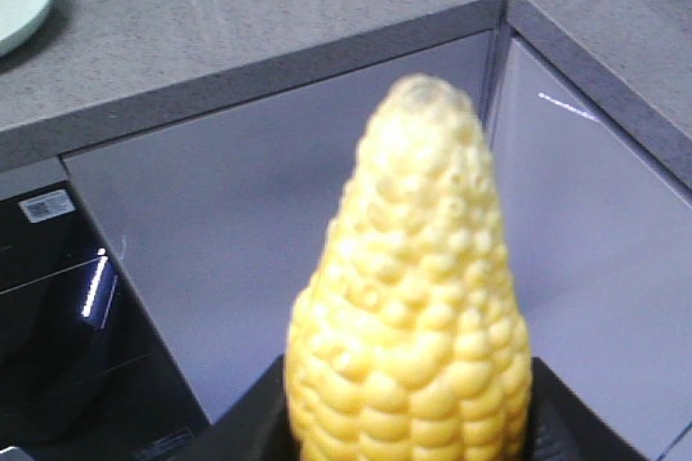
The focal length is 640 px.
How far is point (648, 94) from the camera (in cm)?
54.4
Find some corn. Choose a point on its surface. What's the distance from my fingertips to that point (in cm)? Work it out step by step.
Where the fingertips would meet: pixel (410, 401), depth ≈ 12.0 cm
Corn: pixel (407, 348), depth ≈ 8.4 cm
Forward = object depth - fingertip depth = 8.4 - 12.0 = -3.6 cm
Right of the fingertips ≈ 0.0 cm
Down from the fingertips ≈ -1.6 cm
Straight-line distance = √(forward² + right² + down²) = √((-3.6)² + 0.0² + (-1.6)²) = 3.9 cm
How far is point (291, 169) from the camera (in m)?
0.701
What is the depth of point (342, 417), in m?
0.087
